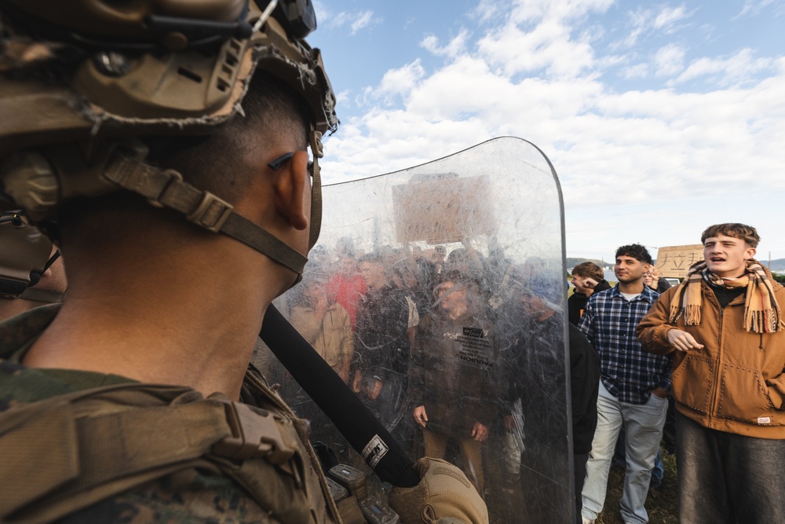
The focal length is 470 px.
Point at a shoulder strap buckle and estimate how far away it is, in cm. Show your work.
Location: (252, 435)
Edge pixels: (215, 399), (290, 457)
Apparent size = sqrt((290 - 215)**2 + (457 - 399)**2) = 95 px
Real size ~ 7.0 cm
Distance = focal length * real size / apparent size = 470 * 7.0 / 95 = 34.6 cm
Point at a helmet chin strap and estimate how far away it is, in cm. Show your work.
Location: (216, 206)
Edge pixels: (103, 171), (318, 234)
Apparent size = sqrt((318 - 103)**2 + (234 - 171)**2) = 224 px
Real size ~ 17.0 cm
Distance = focal length * real size / apparent size = 470 * 17.0 / 224 = 35.7 cm
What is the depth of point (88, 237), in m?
0.365
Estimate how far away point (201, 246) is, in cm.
37.6
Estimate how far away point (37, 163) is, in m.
0.334
